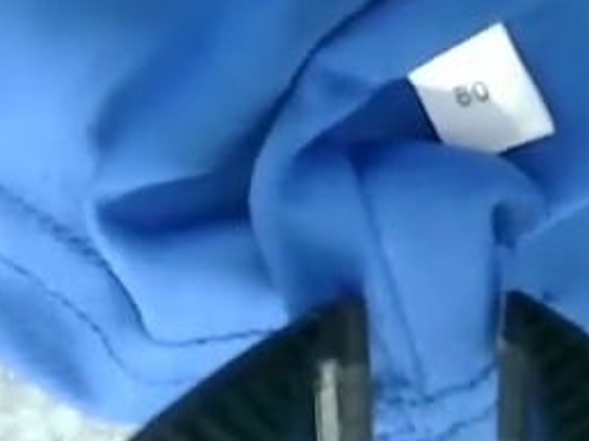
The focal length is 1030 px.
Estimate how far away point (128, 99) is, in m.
0.126
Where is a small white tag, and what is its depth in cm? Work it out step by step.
Pixel: (475, 90)
Endpoints: (455, 47), (506, 149)
Size in the image = √((506 − 455)² + (149 − 47)²) = 114 px
Actual size ≈ 1.5 cm
Depth = focal length × actual size ÷ size in the image = 1030 × 1.5 ÷ 114 = 13.6 cm
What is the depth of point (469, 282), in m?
0.129
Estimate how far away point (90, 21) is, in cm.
12.2
